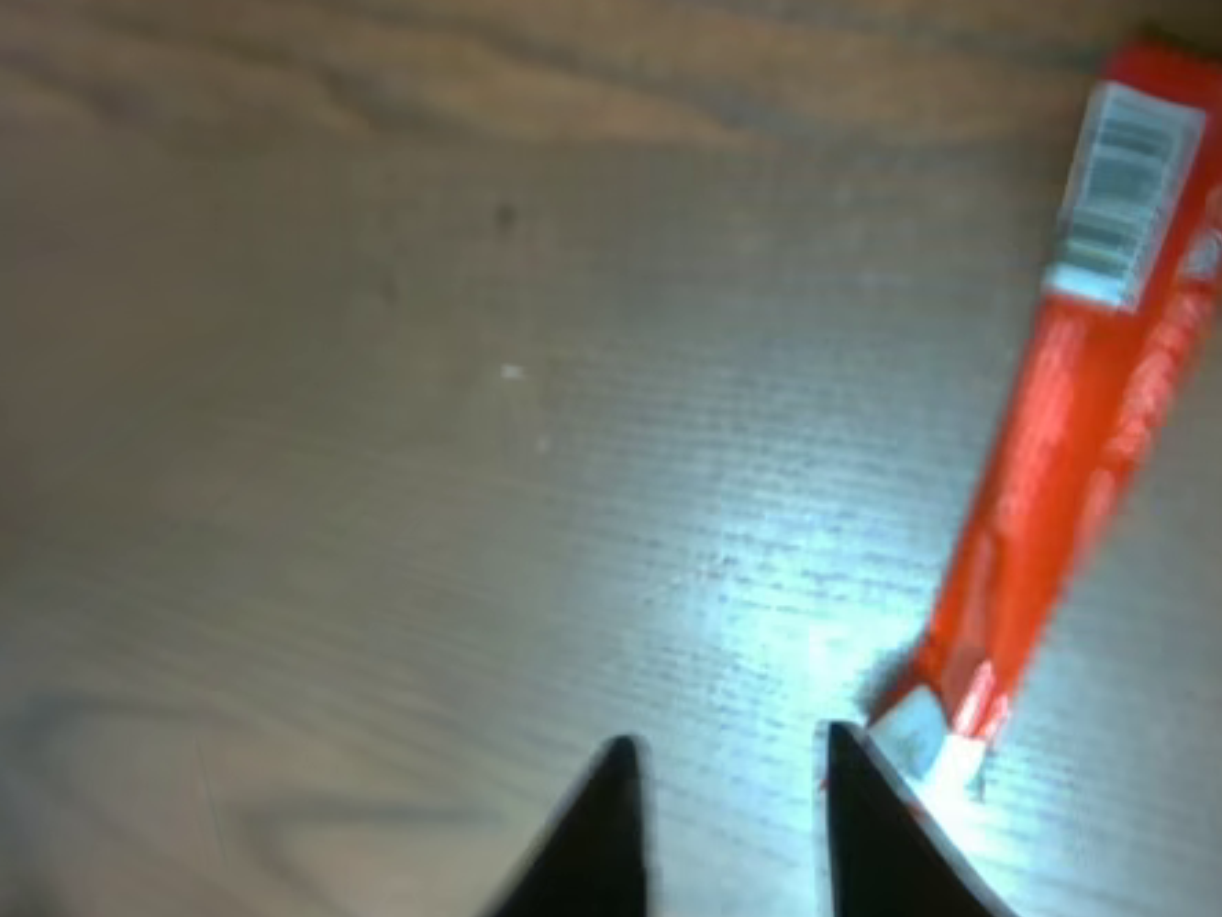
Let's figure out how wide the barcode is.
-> 1.7 centimeters
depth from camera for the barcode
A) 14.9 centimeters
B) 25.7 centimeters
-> A
